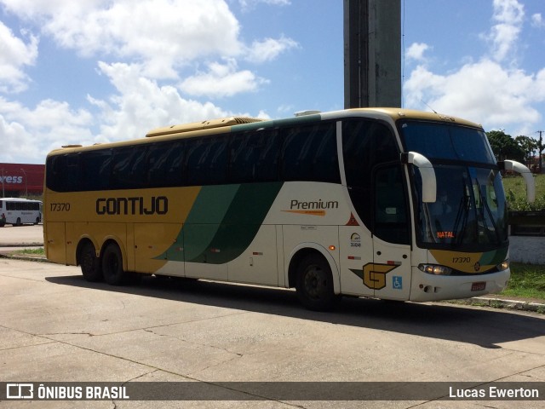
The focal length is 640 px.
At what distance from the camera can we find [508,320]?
10609 millimetres

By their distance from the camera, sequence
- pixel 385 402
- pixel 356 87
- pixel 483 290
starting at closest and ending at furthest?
pixel 385 402 → pixel 483 290 → pixel 356 87

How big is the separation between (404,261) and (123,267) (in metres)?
8.54

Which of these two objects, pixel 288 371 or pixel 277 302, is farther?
pixel 277 302

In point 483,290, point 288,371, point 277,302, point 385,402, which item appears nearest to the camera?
point 385,402

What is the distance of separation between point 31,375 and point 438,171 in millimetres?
6697

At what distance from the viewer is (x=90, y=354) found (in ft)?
26.7

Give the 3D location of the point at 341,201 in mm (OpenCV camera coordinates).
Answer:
(1192, -52, 11102)

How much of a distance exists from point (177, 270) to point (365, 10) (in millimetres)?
19197

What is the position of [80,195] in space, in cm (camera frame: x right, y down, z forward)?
(-525, -24, 1747)

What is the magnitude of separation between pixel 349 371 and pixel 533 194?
18.8ft

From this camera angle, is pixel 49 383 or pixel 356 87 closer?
pixel 49 383

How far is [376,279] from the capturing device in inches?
416

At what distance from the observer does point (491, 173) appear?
10.9 meters

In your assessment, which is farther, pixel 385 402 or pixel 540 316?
pixel 540 316

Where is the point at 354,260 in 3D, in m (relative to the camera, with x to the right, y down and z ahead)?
(1.40, 0.95, 10.86)

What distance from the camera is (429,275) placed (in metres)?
9.93

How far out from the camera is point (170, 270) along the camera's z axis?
49.1 ft

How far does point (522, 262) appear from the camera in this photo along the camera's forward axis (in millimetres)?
16312

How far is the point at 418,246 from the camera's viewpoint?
10.0 m

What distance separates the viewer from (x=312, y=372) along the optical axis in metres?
7.08

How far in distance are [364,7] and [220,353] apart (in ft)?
80.7

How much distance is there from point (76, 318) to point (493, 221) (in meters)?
7.29
